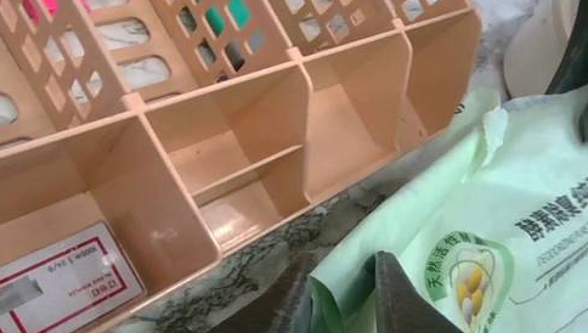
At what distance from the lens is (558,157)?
0.227 m

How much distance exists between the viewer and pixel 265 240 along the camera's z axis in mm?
308

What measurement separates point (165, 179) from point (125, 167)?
3.0cm

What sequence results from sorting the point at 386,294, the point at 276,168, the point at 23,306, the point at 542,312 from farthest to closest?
the point at 276,168 → the point at 23,306 → the point at 542,312 → the point at 386,294

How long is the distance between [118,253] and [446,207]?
0.496ft

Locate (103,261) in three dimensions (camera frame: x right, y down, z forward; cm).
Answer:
(-8.3, 4.3, 24.6)

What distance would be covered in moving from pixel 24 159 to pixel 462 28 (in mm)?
278

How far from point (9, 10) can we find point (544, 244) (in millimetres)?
257

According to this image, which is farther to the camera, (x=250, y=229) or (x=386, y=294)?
(x=250, y=229)

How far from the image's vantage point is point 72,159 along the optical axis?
21.3cm

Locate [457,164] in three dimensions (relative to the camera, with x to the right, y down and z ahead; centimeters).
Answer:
(6.2, -0.1, 19.2)

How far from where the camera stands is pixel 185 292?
0.276m

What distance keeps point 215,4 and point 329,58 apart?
0.208ft

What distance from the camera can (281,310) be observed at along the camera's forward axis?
0.323ft

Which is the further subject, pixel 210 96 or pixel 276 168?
pixel 276 168

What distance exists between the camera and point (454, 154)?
194mm

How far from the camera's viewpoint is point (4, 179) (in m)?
0.196

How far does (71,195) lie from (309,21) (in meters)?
0.193

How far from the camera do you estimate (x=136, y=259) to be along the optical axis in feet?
0.827

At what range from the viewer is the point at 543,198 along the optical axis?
0.209 metres

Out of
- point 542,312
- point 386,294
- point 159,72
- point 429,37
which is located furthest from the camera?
point 429,37

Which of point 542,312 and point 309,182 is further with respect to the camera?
point 309,182

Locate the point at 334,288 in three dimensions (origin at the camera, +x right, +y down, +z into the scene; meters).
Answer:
(0.010, 0.030, 0.128)
